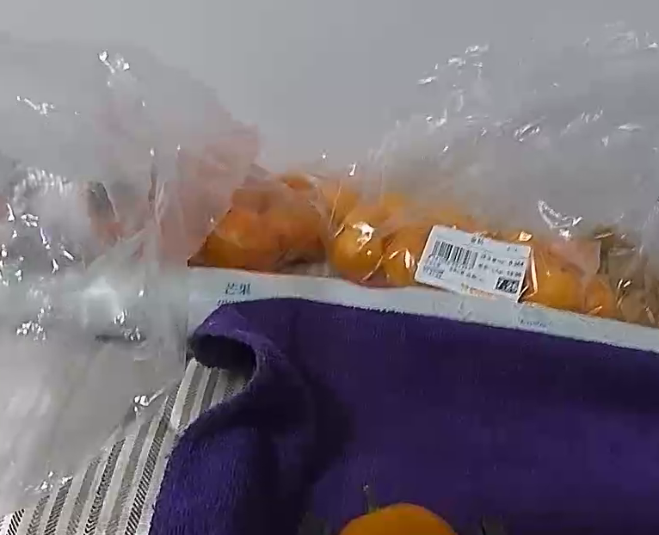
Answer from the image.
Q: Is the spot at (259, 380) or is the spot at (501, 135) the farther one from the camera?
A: The spot at (501, 135).
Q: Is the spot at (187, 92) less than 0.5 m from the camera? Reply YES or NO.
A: YES.
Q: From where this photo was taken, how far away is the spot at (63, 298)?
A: 0.163 m.
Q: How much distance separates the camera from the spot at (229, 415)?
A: 0.146 m.
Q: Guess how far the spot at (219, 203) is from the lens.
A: 0.252 m.
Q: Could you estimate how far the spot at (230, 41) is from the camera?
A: 0.325 m.
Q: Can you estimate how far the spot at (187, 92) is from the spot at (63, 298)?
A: 0.114 m.
